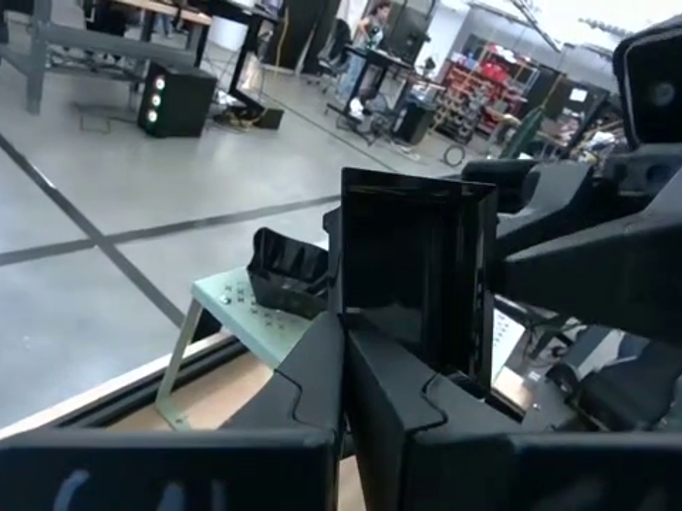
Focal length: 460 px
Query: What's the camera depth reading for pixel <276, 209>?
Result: ~3078mm
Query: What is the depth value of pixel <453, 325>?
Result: ~130mm
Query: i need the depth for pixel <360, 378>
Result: ~85mm
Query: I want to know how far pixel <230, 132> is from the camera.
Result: ~4024mm
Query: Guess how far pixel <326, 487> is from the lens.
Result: ~36mm
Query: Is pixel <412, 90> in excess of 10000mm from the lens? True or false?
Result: false
